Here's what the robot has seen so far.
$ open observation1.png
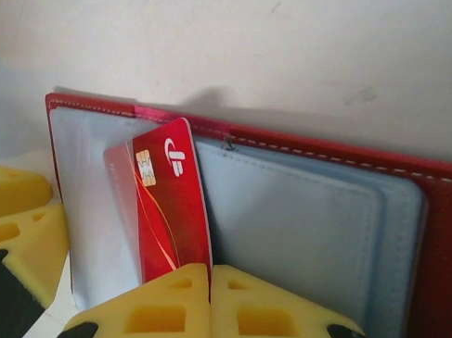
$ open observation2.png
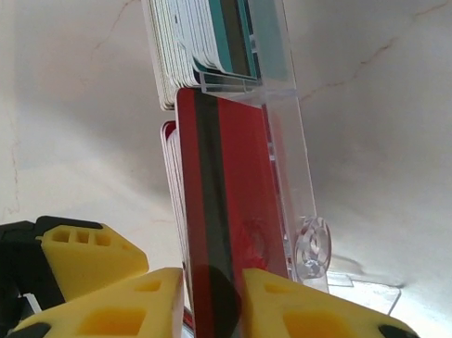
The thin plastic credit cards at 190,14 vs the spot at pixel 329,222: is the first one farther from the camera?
No.

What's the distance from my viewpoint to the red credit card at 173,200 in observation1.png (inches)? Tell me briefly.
Roughly 4.2 inches.

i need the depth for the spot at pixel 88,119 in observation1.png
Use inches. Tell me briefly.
It's about 5.2 inches away.

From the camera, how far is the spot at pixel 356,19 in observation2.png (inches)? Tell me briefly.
6.7 inches.

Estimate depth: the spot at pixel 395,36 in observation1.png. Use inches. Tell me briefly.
About 2.6 inches.

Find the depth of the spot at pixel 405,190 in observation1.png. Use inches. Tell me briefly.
I'd say 2.7 inches.

